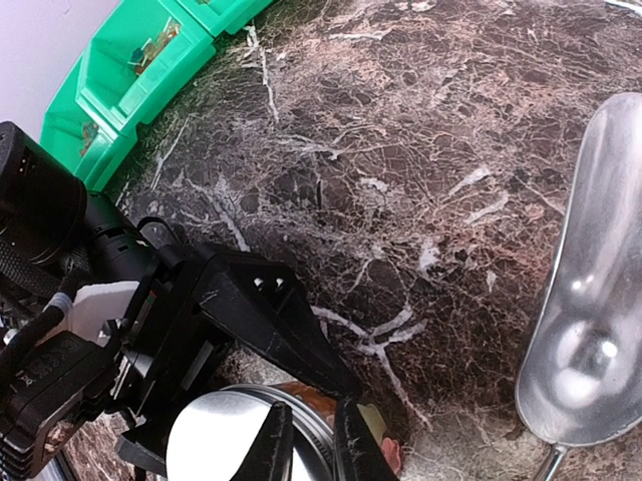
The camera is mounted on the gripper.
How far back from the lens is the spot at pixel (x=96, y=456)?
about 25.3cm
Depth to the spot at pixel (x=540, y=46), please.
about 13.8cm
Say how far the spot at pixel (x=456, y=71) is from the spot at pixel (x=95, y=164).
about 31.8cm
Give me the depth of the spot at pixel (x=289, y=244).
about 19.1cm
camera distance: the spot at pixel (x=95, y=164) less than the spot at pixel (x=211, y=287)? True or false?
false
